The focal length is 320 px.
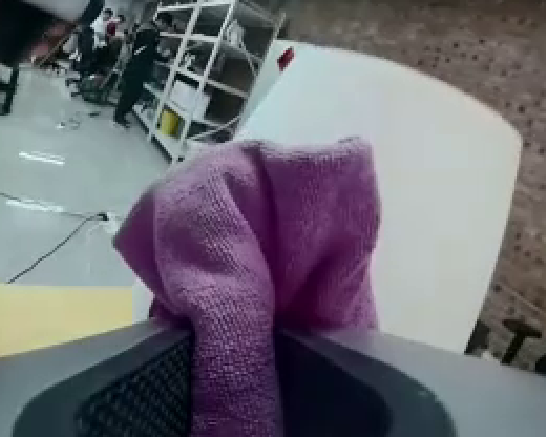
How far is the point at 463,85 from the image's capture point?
1.734 metres

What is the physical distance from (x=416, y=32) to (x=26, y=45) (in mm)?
2469

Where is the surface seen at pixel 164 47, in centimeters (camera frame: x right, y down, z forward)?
(-145.9, -231.2, 374.1)

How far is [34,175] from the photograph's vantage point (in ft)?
5.963

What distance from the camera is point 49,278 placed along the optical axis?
1.222m

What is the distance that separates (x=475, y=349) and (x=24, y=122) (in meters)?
3.790

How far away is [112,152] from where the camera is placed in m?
2.840

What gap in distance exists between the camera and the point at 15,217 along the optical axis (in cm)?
140.0

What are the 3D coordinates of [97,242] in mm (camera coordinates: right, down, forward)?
(-955, 159, 1604)

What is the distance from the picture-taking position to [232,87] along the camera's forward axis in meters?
3.402

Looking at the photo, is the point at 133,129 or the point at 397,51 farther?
the point at 133,129

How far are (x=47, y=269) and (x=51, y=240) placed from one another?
0.234 meters

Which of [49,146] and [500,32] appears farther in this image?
[49,146]

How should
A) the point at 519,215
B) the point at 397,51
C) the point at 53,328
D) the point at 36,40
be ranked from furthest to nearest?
the point at 397,51 → the point at 519,215 → the point at 53,328 → the point at 36,40

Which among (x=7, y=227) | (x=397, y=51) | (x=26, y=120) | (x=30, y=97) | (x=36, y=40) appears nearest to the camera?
(x=36, y=40)

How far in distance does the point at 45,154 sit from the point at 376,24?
289.0 centimetres

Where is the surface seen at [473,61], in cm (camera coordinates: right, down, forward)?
(128.2, -91.8, 167.7)

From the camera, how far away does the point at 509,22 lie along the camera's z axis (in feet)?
4.873

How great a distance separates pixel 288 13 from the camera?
293.9cm

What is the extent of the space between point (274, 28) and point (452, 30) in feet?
6.329

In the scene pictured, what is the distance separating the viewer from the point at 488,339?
1.588 m

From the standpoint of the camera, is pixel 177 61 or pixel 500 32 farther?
pixel 177 61

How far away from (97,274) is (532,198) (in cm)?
223.9
